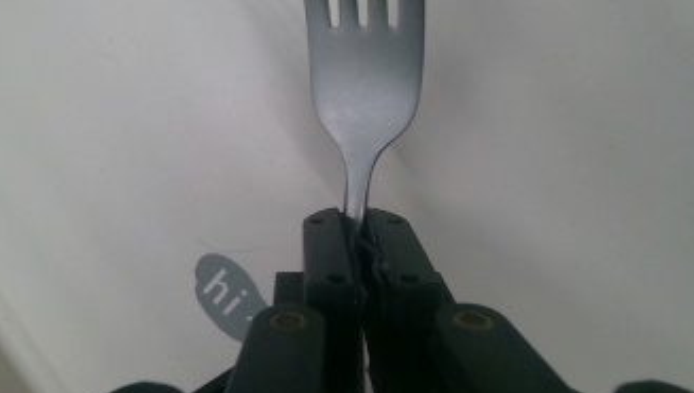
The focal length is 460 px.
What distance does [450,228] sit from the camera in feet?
0.41

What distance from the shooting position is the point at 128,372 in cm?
14.2

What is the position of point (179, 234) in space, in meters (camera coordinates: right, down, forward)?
(-0.051, 0.012, 0.136)

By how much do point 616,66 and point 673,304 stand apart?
5.9 cm

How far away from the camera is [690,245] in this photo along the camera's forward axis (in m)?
0.11

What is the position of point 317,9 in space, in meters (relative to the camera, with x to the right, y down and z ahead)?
(-0.006, -0.037, 0.093)

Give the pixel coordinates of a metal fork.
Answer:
[366, 81]

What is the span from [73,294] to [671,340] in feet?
0.56

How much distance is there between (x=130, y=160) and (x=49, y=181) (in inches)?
1.20

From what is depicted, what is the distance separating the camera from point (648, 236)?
0.12m

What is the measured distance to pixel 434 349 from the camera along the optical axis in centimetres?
6.8

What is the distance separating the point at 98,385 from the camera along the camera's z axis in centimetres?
14.4

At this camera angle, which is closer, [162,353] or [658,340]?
[658,340]

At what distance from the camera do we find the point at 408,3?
0.298 ft

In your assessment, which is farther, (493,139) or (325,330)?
(493,139)

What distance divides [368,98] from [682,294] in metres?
0.09

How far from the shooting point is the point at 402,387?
0.253ft

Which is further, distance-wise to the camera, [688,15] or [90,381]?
[90,381]
